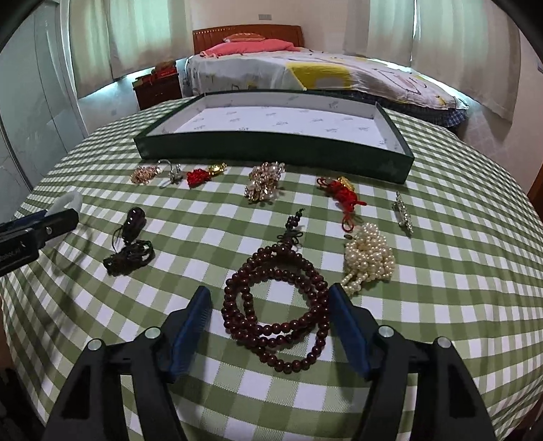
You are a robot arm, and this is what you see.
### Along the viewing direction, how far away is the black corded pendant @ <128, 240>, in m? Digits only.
0.153

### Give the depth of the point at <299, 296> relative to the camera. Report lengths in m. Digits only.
0.123

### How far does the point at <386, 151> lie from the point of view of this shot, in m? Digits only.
0.177

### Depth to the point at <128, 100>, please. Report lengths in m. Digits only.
1.756

